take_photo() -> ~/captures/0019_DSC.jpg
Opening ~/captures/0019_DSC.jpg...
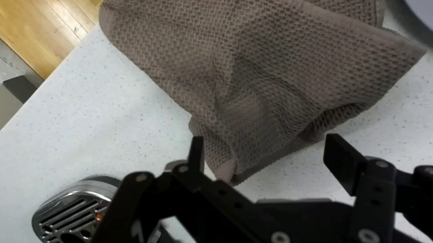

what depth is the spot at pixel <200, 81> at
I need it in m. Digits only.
0.225
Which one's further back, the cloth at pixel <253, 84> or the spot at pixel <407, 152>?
spot at pixel <407, 152>
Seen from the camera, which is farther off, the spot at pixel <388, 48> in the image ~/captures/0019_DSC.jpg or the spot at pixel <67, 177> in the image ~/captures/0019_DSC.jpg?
spot at pixel <67, 177> in the image ~/captures/0019_DSC.jpg
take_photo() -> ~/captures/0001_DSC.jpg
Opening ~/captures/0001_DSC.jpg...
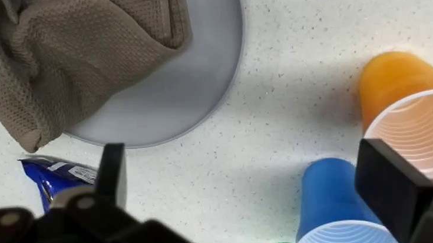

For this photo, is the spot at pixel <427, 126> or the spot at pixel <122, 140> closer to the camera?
spot at pixel <427, 126>
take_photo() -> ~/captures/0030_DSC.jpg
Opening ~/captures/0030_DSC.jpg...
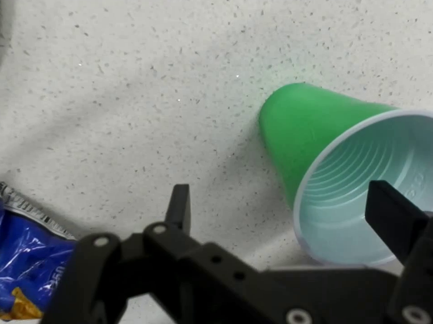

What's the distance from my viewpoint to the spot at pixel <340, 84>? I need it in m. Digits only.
0.255
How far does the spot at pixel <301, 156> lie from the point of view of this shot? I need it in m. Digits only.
0.160
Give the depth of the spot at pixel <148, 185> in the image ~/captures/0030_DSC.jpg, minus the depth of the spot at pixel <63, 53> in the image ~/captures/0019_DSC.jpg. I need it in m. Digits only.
-1.082
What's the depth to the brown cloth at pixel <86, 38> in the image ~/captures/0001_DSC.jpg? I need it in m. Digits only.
0.395
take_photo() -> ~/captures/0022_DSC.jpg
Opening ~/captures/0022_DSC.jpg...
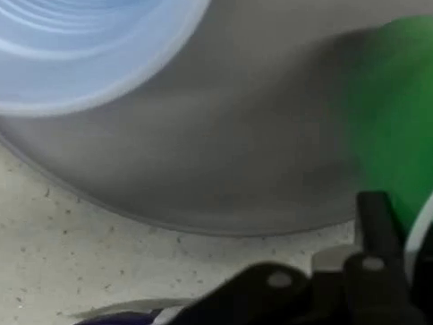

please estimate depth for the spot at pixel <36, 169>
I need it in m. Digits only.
0.285
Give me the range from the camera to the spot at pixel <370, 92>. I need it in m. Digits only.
0.217
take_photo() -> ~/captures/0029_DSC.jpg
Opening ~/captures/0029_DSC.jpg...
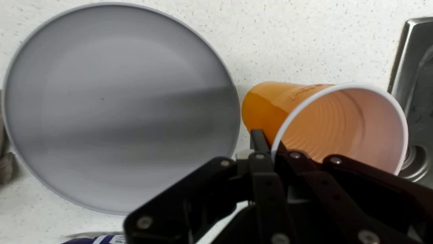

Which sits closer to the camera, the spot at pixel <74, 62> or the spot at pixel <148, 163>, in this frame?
spot at pixel <74, 62>
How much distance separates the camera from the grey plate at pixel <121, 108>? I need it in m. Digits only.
0.298
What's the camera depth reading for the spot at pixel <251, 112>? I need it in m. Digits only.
0.205
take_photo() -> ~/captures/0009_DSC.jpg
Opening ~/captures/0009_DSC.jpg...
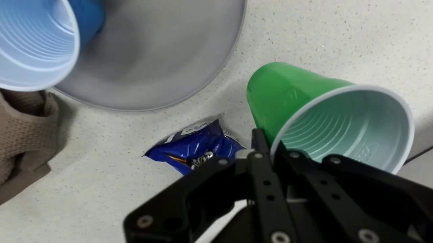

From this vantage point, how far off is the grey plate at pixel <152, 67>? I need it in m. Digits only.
0.301
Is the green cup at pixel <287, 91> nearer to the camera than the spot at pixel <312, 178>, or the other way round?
spot at pixel <312, 178>
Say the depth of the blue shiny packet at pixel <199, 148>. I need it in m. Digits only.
0.319
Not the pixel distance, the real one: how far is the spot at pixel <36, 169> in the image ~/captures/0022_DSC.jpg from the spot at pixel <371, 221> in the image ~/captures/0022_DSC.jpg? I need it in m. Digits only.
0.177
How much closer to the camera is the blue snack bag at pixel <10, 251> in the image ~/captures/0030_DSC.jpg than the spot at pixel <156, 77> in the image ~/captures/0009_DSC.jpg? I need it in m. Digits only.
0.088
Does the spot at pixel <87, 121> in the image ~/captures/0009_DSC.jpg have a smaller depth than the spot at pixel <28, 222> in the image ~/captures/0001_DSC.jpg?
nope
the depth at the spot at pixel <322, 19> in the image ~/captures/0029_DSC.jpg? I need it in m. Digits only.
0.293
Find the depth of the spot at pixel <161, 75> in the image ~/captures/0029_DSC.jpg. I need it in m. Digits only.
0.290
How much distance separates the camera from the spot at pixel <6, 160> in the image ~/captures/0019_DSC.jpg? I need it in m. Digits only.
0.393
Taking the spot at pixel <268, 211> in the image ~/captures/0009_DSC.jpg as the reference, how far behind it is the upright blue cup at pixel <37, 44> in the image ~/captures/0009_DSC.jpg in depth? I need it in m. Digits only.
0.133
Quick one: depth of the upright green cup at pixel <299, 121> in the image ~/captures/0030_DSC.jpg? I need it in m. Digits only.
0.185
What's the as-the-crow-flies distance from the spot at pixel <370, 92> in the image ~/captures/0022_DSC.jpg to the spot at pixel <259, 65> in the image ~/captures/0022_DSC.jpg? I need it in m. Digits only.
0.066
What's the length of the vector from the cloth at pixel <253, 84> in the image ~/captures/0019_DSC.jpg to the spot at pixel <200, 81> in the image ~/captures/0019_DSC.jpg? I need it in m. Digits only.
0.048
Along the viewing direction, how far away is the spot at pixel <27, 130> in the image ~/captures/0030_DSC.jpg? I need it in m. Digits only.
0.233
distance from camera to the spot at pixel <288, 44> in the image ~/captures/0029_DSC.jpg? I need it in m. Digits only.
0.299
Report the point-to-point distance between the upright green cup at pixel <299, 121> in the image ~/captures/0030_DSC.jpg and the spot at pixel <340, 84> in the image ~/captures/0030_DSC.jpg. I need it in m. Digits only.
0.093
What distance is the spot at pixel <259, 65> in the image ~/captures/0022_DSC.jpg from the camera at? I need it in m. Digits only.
0.271
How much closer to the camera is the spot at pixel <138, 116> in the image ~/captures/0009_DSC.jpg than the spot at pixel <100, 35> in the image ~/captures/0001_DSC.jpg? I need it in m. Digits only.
0.055
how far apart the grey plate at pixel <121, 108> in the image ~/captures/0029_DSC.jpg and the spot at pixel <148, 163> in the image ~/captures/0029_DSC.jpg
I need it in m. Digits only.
0.081
